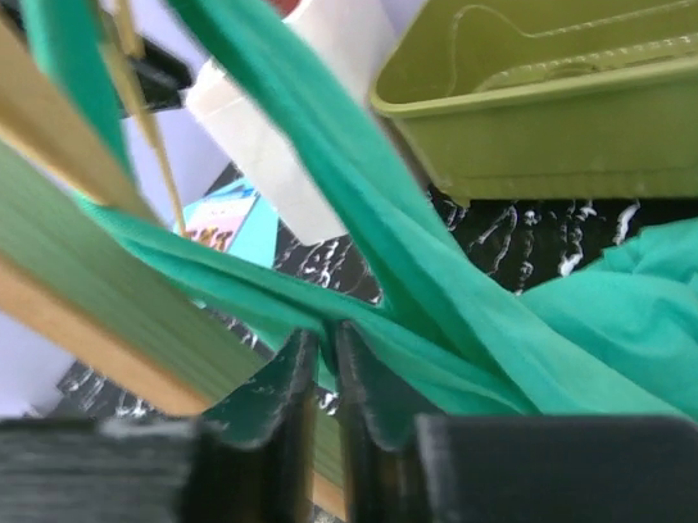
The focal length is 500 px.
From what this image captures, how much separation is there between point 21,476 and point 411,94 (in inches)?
23.89

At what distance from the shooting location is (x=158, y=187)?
94.8cm

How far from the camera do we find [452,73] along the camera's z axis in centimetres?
66.2

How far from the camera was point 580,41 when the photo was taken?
624mm

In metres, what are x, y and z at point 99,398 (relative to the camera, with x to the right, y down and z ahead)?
(-0.376, 0.206, 0.737)

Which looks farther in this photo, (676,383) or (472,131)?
(472,131)

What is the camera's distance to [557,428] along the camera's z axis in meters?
0.034

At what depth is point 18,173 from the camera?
0.147 meters

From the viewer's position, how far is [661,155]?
414mm

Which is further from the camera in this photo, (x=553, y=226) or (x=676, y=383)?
(x=553, y=226)

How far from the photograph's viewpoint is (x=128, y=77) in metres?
0.245

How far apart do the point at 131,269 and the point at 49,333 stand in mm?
38

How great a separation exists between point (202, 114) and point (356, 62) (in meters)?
0.183

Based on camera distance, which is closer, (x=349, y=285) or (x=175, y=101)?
(x=175, y=101)

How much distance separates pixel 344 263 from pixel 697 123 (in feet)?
1.287

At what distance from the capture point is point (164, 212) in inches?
37.95

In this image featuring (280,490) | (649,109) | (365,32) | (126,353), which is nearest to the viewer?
(280,490)

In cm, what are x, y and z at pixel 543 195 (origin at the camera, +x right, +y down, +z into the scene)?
(19.8, -6.7, 51.8)

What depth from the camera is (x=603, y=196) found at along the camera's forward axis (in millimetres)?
485

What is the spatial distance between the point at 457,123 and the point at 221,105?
0.847 ft

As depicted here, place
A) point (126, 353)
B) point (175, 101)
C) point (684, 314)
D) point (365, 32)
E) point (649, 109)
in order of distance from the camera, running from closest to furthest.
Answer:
point (126, 353), point (175, 101), point (684, 314), point (649, 109), point (365, 32)

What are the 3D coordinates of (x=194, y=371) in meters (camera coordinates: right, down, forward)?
(-0.057, 0.041, 0.183)

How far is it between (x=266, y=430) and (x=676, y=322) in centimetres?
33.3
